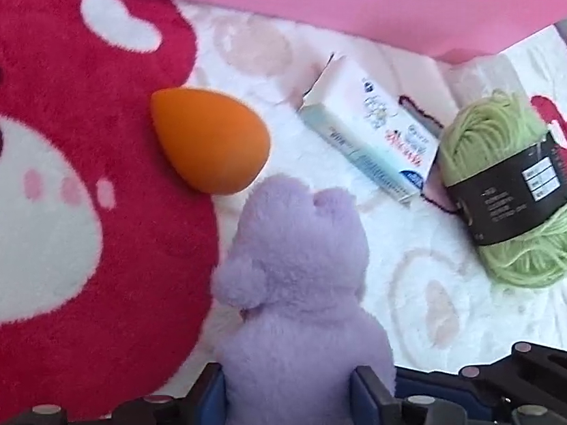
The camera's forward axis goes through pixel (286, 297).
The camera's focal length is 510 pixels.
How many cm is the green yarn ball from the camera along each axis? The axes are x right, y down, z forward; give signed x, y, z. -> (12.2, -7.9, 26.9)
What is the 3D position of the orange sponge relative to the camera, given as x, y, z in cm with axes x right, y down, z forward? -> (-2.8, -5.0, 19.7)
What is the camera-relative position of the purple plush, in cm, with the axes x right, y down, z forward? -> (0.3, 0.1, 15.9)
